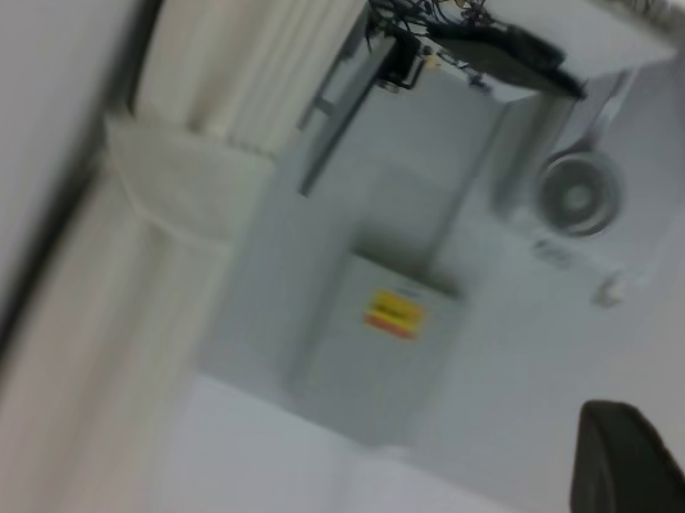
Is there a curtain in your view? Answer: Yes, there is.
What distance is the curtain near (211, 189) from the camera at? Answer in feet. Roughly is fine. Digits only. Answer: 3
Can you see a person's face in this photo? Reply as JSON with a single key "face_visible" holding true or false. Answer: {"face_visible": false}
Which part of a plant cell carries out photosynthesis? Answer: The chloroplast
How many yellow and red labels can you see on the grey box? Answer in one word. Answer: One
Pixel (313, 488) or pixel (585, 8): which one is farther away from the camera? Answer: pixel (313, 488)
